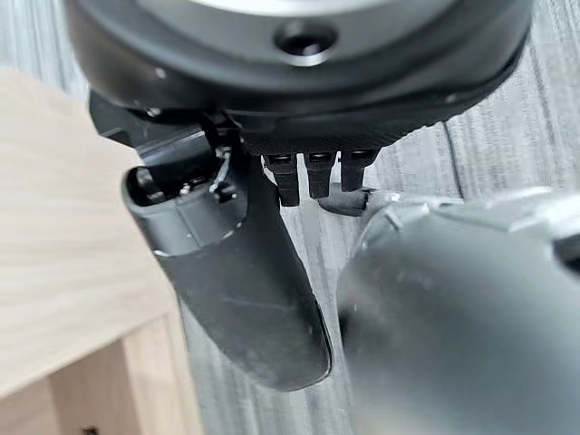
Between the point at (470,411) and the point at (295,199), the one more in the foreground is the point at (470,411).
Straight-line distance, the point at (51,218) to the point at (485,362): 21 inches.
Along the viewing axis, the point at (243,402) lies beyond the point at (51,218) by 9 inches.
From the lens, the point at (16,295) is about 14 inches away.
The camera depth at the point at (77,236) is 17 inches.
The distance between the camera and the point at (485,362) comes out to 4 inches.
